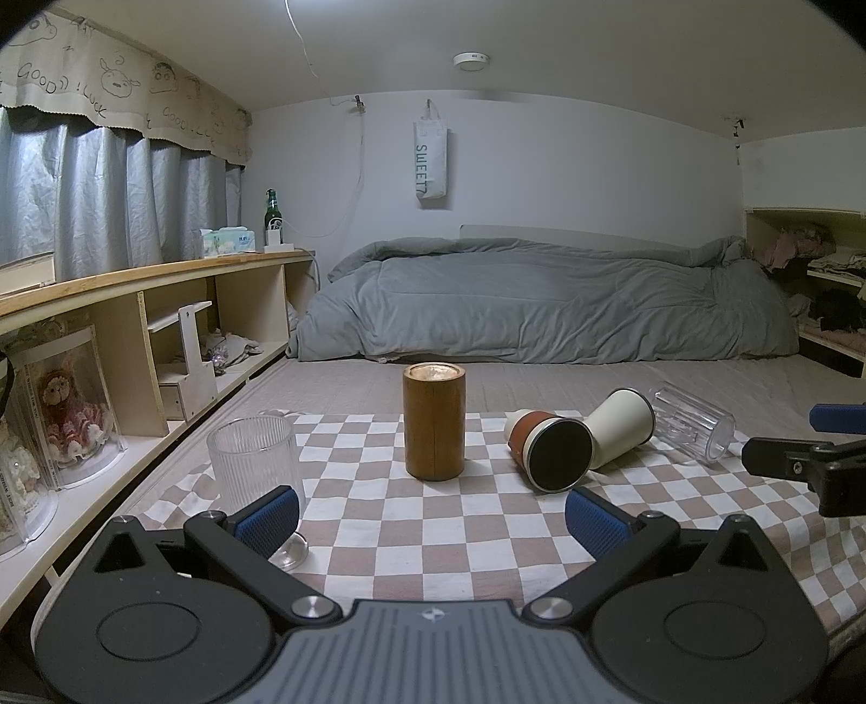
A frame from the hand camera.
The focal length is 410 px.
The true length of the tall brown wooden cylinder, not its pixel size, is 5.2 in.
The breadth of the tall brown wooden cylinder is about 2.6 in.
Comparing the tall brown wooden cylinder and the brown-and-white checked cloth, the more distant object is the tall brown wooden cylinder.
